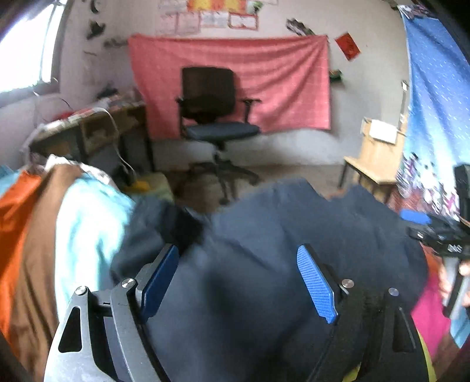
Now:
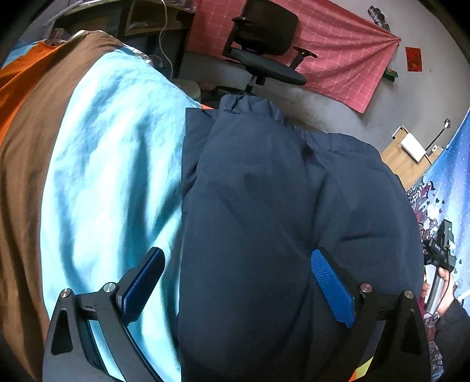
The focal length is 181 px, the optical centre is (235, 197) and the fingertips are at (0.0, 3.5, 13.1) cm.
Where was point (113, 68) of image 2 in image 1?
[75, 202]
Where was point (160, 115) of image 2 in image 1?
[108, 235]
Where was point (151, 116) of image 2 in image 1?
[103, 237]
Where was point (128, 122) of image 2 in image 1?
[91, 244]
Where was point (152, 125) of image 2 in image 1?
[105, 243]
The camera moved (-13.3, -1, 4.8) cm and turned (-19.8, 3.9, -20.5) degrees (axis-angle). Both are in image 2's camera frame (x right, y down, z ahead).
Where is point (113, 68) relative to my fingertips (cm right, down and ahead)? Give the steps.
In image 1: (75, 202)
Lens distortion: too large to triangulate
Estimated depth ≈ 14.4 cm
Right of the camera ≈ -15.6 cm
Down from the camera ≈ -16.4 cm
Offset = (right, down, depth) − fingertips = (-15.6, -16.4, 14.4) − (0.0, 3.5, 13.1) = (-15.6, -19.9, 1.3) cm
Between the fingers? no
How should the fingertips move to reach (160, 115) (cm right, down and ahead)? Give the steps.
In image 1: (108, 235)
Lens distortion: too large to triangulate
Estimated depth ≈ 16.3 cm
Right of the camera ≈ -7.9 cm
Down from the camera ≈ -8.6 cm
Offset = (right, down, depth) − fingertips = (-7.9, -8.6, 16.3) − (0.0, 3.5, 13.1) = (-7.9, -12.1, 3.2) cm
Between the fingers? no
